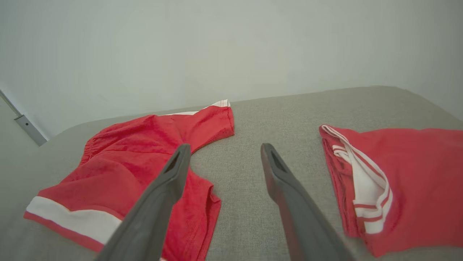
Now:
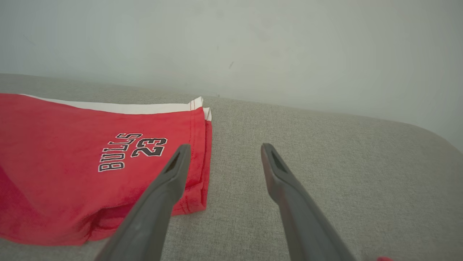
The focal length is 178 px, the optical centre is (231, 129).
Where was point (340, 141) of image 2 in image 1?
[310, 101]
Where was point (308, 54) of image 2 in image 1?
[285, 64]
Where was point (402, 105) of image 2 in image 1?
[368, 79]
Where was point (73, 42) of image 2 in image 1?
[135, 96]
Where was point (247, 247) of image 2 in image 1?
[257, 142]
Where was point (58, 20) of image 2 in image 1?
[126, 84]
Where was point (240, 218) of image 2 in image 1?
[252, 135]
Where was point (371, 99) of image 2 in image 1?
[342, 81]
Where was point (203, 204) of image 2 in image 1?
[233, 133]
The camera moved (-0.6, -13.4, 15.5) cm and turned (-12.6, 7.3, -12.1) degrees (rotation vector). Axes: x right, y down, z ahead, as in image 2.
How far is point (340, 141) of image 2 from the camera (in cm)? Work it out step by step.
Same point in image 1: (310, 101)
Lens distortion: small
With the camera's turn undone = (310, 101) rotated by (12.6, -7.3, 12.1) degrees = (296, 77)
Shift in y = 77 − 141 = -64 px
Pixels from centre = 77 − 129 = -52 px
Depth = (focal length × move down − pixels from centre × move ahead) ÷ shift = (178 × (-13.4) − (-52) × 15.5) ÷ (-64) = (-2385.2 − (-806)) ÷ (-64) = -1579.2 ÷ (-64) = 24.7 cm
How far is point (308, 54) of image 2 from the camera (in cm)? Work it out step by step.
Same point in image 1: (285, 64)
Lens distortion: small
With the camera's turn undone = (285, 64) rotated by (12.6, -7.3, 12.1) degrees = (283, 31)
Shift in x = 283 − 308 = -25 px
Pixels from centre = 283 − 231 = 52 px
Depth = (focal length × move right − pixels from centre × move ahead) ÷ shift = (178 × (-0.6) − 52 × 15.5) ÷ (-25) = (-106.8 − 806) ÷ (-25) = -912.8 ÷ (-25) = 36.5 cm
